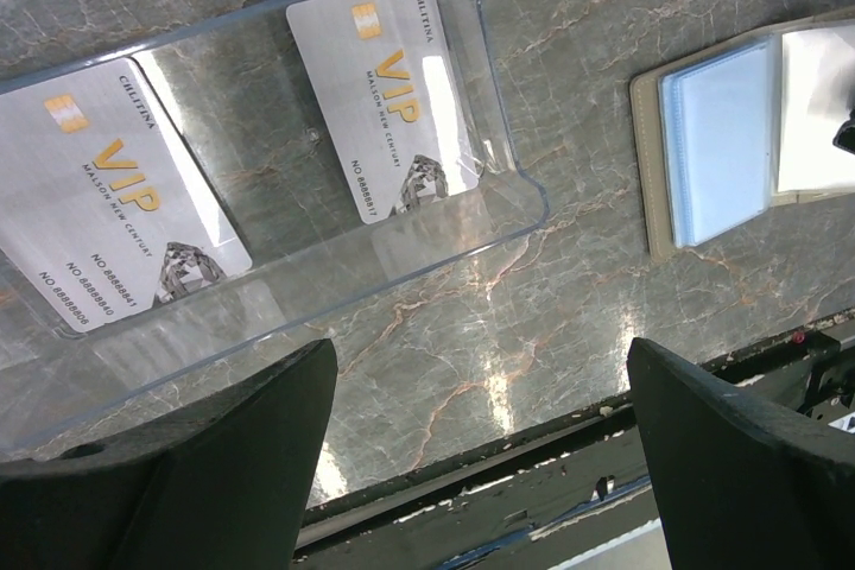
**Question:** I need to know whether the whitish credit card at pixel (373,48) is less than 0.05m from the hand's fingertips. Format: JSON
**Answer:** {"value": false}

